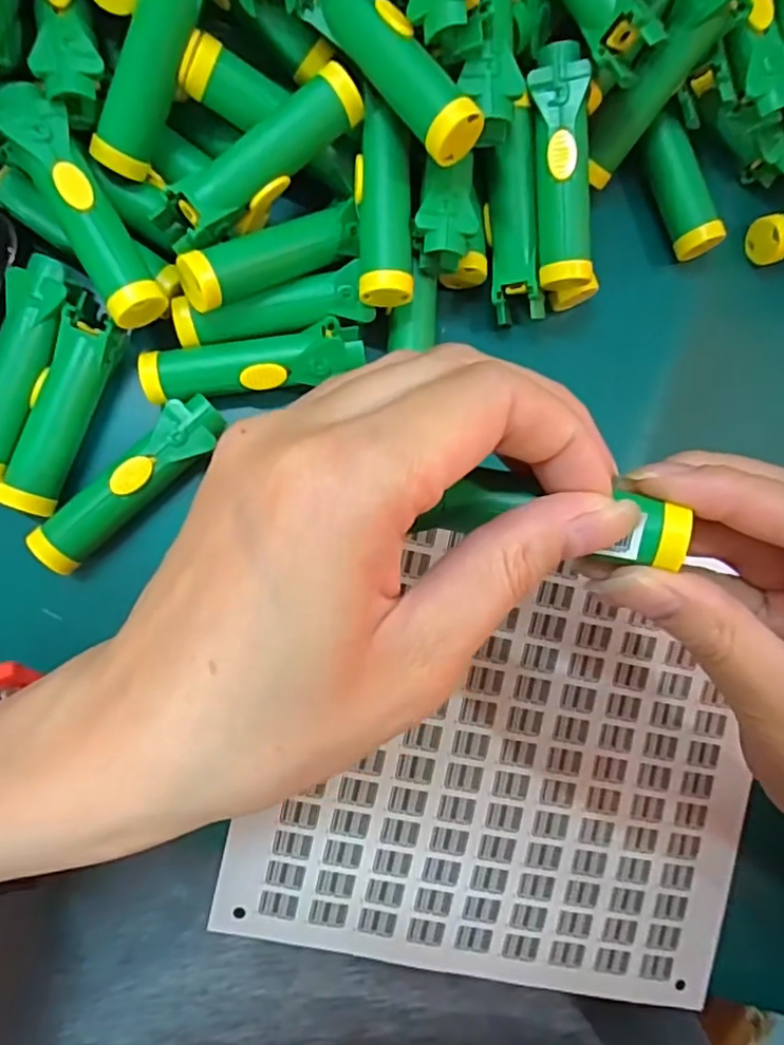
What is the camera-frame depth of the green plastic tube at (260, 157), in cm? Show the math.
Edge pixels: (167, 232), (355, 84)
Real span across the line of sight ~ 8.2 cm
Span in the image = sqrt((355 - 167)**2 + (232 - 84)**2) = 239 px
Focal length ~ 630 px
Distance from the camera = focal length * real span / span in the image = 630 * 8.2 / 239 = 21.6 cm
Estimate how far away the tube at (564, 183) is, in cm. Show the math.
Edge pixels: (559, 41), (561, 291)
Real span across the line of sight ~ 9.2 cm
Span in the image = sqrt((561 - 559)**2 + (291 - 41)**2) = 250 px
Distance from the camera = focal length * real span / span in the image = 630 * 9.2 / 250 = 23.2 cm
